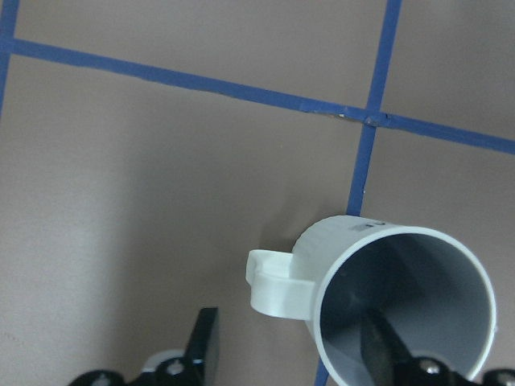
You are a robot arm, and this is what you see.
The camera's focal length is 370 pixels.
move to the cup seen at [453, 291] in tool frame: right: 8.6 cm, up: 0.5 cm, forward: 3.0 cm
